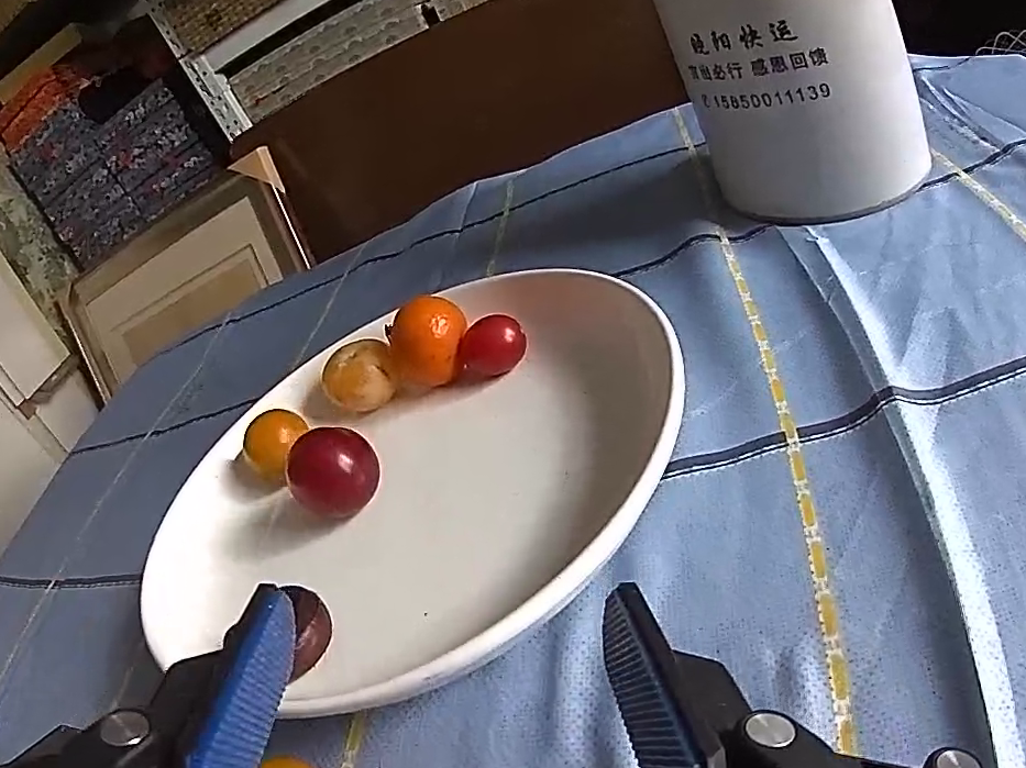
Input: Want the red fruit at <333, 468> farther from the image centre? Push it from which side, right or left?
Output: Right.
Input: Going by the picture, should the red fruit at <333, 468> be shifted right or left to make it less off-centre?
Output: Right.
